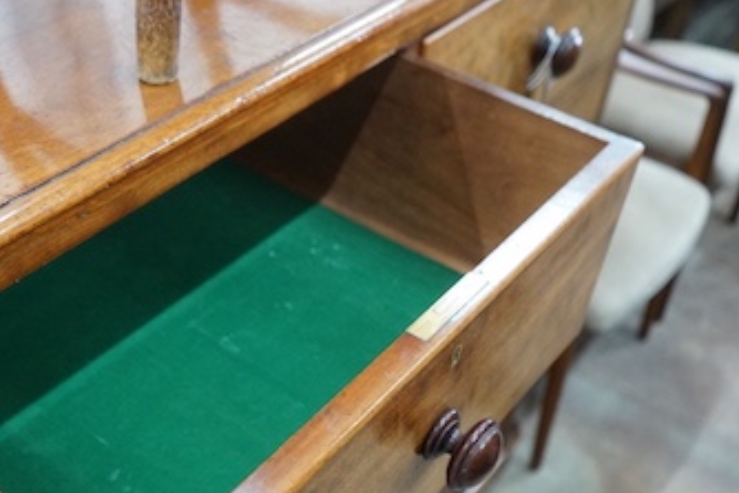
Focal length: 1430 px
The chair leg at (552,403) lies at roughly 8.1ft from the camera.
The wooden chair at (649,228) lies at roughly 8.1ft from the camera.
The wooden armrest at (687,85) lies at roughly 8.5ft from the camera.
